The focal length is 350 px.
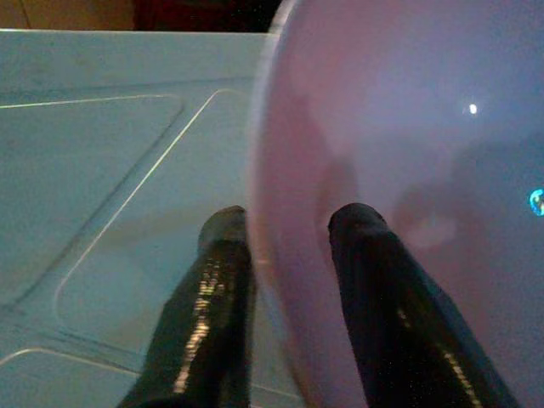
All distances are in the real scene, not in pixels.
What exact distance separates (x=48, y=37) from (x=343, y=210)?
0.110m

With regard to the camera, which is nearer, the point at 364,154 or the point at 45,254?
the point at 45,254

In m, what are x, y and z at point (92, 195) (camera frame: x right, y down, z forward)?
(-0.052, -0.001, 0.099)

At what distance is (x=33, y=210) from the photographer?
3.58 inches

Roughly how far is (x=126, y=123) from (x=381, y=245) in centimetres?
8.8

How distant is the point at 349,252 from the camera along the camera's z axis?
0.256ft

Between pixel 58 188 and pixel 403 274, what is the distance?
92 millimetres

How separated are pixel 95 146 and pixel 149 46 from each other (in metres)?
0.047

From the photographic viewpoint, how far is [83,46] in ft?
0.384

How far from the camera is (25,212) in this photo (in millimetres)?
90

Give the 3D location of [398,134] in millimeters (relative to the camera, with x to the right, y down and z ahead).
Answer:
(46, -23, 126)

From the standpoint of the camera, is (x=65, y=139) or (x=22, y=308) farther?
(x=65, y=139)

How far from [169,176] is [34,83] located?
50 millimetres

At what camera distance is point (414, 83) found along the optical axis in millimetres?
121

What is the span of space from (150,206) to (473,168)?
0.118m

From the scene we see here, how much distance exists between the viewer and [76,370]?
0.078 meters

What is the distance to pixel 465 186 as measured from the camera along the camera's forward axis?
0.130m

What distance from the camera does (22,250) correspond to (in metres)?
0.086

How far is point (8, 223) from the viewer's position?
8.7 centimetres

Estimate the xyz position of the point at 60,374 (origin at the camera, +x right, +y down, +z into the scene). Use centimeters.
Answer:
(-4.7, 4.0, 7.7)

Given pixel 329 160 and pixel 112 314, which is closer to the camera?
pixel 112 314
